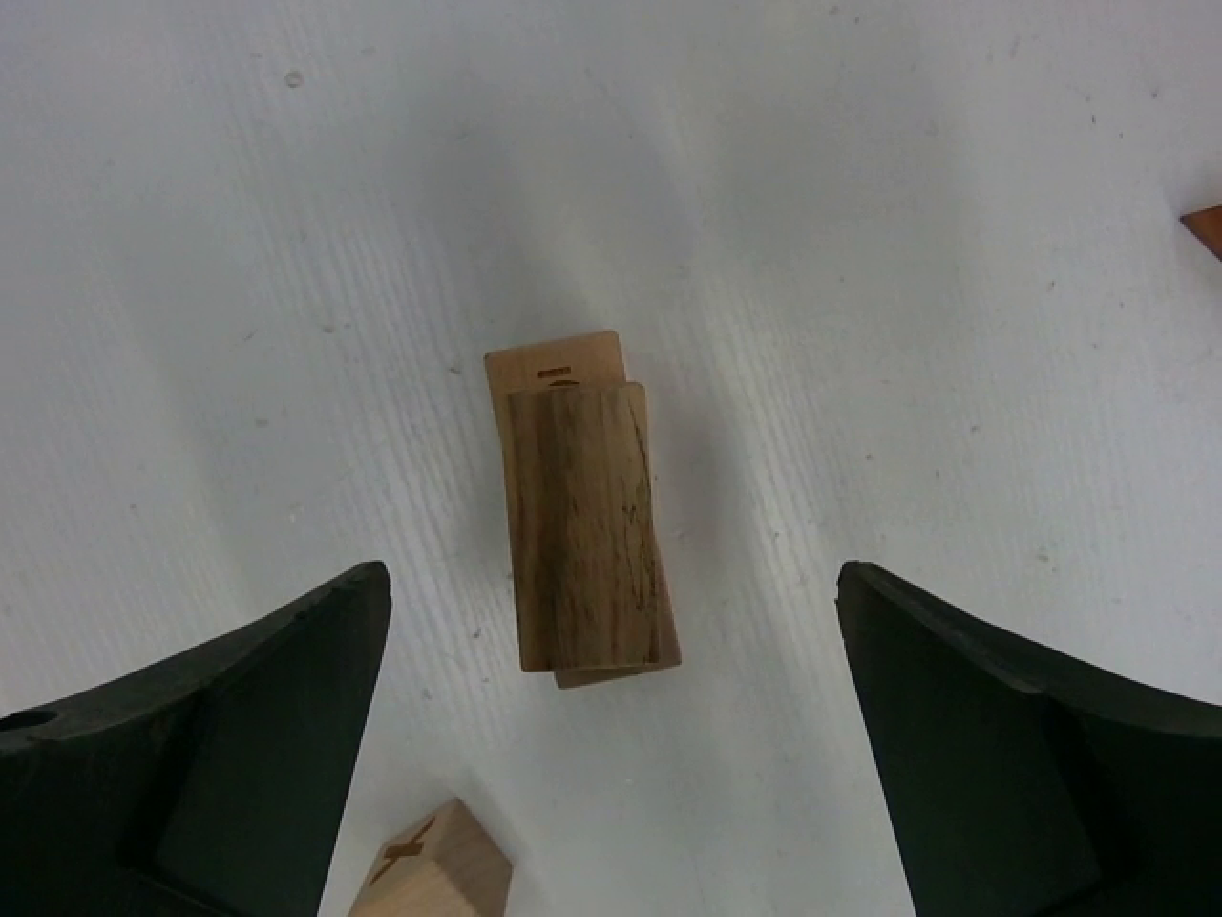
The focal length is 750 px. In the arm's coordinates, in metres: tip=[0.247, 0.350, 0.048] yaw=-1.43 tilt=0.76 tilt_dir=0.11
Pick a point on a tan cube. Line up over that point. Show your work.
Tan cube: pixel (436, 870)
Where the gripper would land: (619, 554)
Gap right in the image ≈ -0.048 m
Gap up in the image ≈ -0.091 m
Image right, in the arm's axes = (cos(yaw), sin(yaw)) = (cos(-1.43), sin(-1.43)) = (0.140, -0.990)
Image up, in the arm's axes = (-sin(yaw), cos(yaw)) = (0.990, 0.140)
Move = gap right · image right + gap up · image up = -0.048 · (0.140, -0.990) + (-0.091) · (0.990, 0.140) = (-0.097, 0.035) m
New position = tip + move = (0.247, 0.350) + (-0.097, 0.035) = (0.150, 0.385) m
Distance to move = √((-0.097)² + 0.035²) = 0.103 m
Lined up already (within 0.02 m)? 0.103 ≥ 0.02, so no
